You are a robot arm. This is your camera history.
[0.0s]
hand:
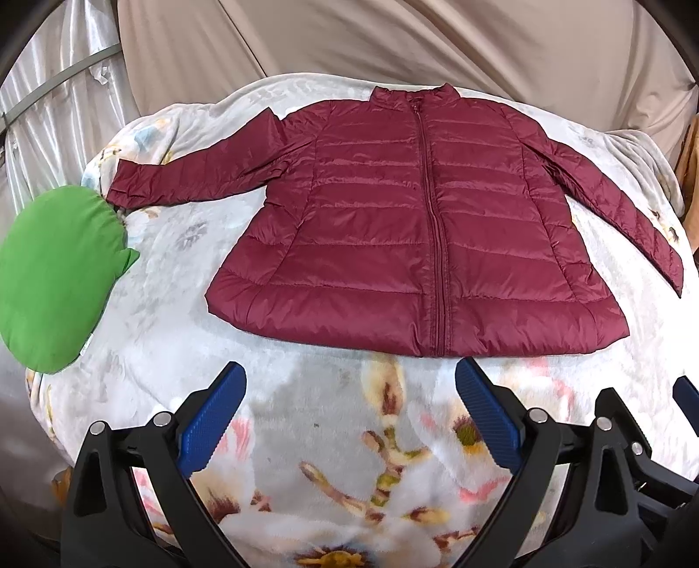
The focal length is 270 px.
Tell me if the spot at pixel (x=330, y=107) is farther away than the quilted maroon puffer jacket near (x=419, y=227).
Yes.
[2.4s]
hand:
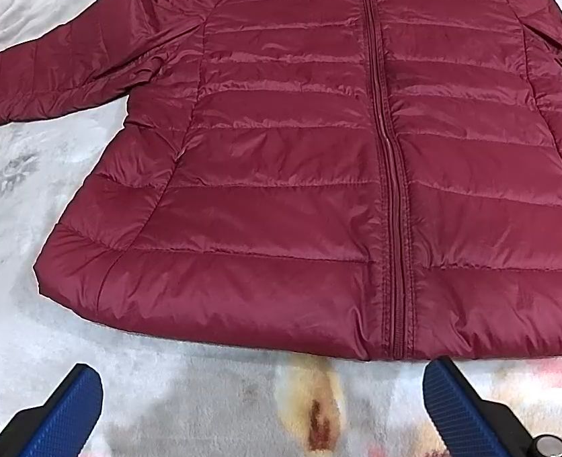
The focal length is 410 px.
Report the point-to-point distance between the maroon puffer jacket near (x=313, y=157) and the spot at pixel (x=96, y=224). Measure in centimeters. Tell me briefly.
It comes to 20.8 centimetres.
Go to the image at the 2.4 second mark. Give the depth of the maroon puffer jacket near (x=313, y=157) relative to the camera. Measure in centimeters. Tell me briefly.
The maroon puffer jacket near (x=313, y=157) sits about 39.2 centimetres away.
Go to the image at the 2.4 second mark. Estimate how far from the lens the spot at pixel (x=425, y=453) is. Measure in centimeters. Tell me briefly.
25.4 centimetres.
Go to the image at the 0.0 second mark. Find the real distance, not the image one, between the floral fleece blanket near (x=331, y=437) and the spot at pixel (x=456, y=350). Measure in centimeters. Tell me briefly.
roughly 16.8 centimetres
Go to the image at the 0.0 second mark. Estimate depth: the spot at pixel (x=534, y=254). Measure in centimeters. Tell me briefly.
About 35.8 centimetres from the camera.
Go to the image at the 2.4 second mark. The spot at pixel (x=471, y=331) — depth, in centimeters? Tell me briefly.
Maybe 28.6 centimetres.
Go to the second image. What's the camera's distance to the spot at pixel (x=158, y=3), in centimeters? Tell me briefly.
Looks like 49.5 centimetres.
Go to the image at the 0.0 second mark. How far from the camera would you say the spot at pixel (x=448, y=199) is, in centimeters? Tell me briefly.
About 41.8 centimetres from the camera.
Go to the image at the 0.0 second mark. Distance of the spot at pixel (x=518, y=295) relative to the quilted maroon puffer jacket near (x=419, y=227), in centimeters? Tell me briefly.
Roughly 17.4 centimetres.
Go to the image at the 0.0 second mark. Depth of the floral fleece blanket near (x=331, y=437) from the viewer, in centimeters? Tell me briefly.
Looks like 25.8 centimetres.
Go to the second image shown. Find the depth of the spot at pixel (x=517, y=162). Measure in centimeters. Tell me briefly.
About 39.7 centimetres.
